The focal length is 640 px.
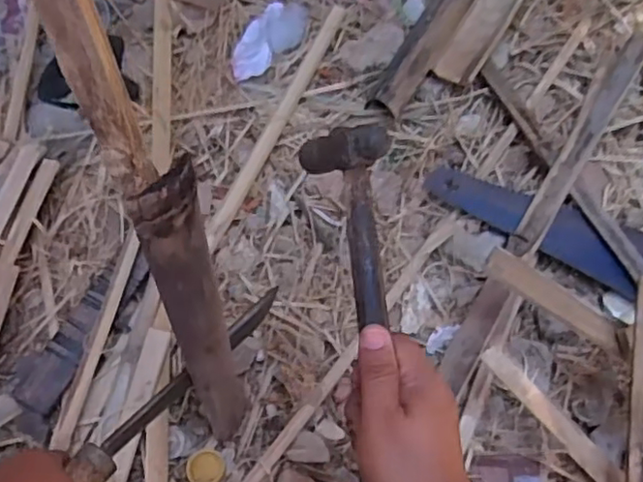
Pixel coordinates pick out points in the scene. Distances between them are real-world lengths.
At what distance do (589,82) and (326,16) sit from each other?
347mm

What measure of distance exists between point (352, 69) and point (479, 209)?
254 mm

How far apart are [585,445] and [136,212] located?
48.6 cm

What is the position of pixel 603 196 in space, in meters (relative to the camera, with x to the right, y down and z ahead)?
(0.338, -0.047, 0.788)

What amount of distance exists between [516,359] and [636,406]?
5.87 inches

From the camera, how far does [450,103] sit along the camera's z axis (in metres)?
0.845

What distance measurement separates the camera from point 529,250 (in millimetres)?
716

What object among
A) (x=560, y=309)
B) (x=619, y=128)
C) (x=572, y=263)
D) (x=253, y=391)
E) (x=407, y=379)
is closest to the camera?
(x=407, y=379)

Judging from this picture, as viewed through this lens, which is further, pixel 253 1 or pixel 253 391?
pixel 253 1

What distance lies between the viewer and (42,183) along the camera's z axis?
2.303ft

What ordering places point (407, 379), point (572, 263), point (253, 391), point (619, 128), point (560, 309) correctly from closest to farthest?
point (407, 379), point (560, 309), point (253, 391), point (572, 263), point (619, 128)

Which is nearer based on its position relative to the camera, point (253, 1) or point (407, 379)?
point (407, 379)

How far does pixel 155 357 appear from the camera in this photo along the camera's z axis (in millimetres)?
648

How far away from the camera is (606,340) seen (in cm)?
60.1

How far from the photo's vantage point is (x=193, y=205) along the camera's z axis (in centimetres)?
37.1

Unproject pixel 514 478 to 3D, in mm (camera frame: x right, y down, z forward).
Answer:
(198, 245, 624)

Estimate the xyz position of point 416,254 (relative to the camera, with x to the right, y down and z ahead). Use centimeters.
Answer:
(11.1, 2.0, 75.0)

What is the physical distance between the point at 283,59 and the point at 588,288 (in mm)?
467

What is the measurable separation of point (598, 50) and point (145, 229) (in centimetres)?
75.6

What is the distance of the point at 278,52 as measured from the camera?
0.848m

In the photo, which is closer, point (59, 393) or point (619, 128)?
point (59, 393)

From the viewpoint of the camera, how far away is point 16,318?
686mm

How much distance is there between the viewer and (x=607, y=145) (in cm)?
82.7
